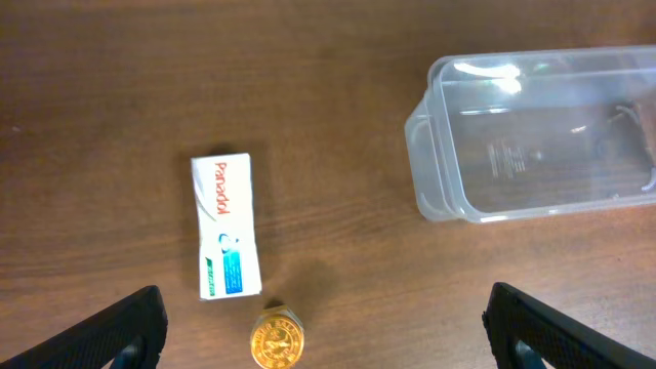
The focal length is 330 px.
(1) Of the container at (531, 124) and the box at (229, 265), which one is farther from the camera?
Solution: the container
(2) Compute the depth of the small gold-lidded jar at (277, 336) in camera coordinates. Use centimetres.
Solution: ~25.0 centimetres
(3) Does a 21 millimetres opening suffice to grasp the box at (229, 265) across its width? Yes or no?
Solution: no
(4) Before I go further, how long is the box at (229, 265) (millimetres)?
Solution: ~121 millimetres
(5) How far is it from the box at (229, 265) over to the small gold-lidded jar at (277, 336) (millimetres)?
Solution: ~69 millimetres
